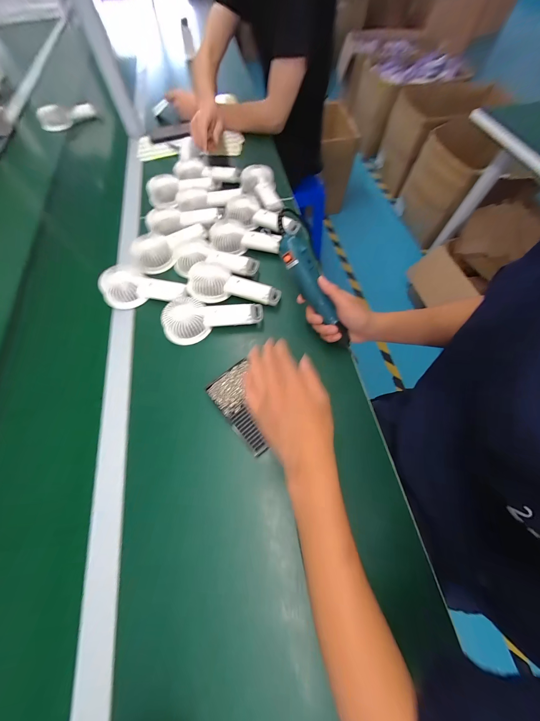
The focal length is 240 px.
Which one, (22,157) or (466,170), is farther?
(466,170)

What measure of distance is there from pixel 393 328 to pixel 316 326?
13.1cm

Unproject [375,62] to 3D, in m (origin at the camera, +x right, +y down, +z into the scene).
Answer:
(0.692, -1.945, 1.564)

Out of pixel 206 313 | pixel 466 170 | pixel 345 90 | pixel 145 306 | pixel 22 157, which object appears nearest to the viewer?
pixel 206 313

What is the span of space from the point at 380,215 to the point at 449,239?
1.963 feet

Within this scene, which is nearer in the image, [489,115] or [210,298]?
[210,298]

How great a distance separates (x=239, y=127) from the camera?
719mm

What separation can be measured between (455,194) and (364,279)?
0.57m

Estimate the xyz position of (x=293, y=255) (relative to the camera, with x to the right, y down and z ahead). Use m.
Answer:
(0.036, -0.162, 0.367)

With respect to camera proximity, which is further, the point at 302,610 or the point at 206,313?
the point at 206,313

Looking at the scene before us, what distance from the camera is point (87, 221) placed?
1.13m

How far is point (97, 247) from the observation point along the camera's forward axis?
1.20 meters

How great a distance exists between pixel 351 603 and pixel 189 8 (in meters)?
2.56

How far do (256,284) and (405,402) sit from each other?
1.234ft

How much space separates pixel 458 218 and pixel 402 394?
96.9 centimetres

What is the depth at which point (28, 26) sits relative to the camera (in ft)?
3.72

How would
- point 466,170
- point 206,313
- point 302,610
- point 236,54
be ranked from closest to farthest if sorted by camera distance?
1. point 302,610
2. point 206,313
3. point 236,54
4. point 466,170

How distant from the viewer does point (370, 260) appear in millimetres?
1480

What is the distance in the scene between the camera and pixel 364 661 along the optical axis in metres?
0.20

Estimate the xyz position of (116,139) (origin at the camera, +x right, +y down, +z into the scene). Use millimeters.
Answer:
(-685, -985, 1067)

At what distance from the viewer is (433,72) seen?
1485 mm

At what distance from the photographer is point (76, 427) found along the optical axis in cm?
85.6

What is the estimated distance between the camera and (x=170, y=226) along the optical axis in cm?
53.8
